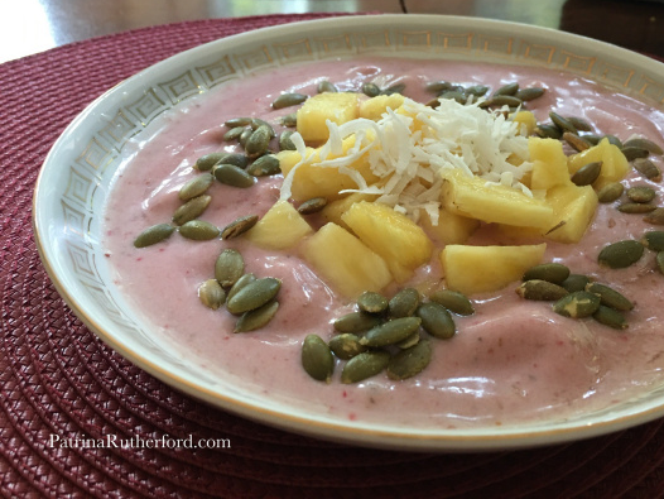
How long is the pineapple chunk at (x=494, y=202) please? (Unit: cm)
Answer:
2.5 centimeters
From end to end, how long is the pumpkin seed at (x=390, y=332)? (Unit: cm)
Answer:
1.3 centimeters
